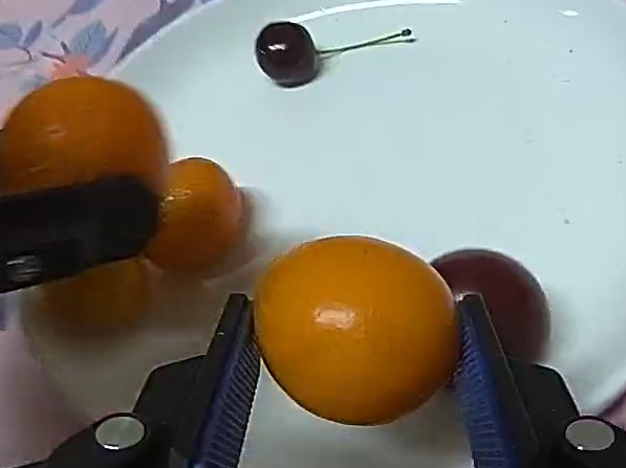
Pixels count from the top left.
Operator: open gripper how much for the orange fruit at pixel (355, 332)?
Robot: 3.4 centimeters.
Operator: The white plate at pixel (542, 129) or the orange fruit at pixel (355, 332): which one is farther away from the camera?
Robot: The white plate.
Operator: What's the spatial distance between the orange fruit at pixel (355, 332) and the white plate at pixel (542, 129)?
Robot: 15.9 centimeters.
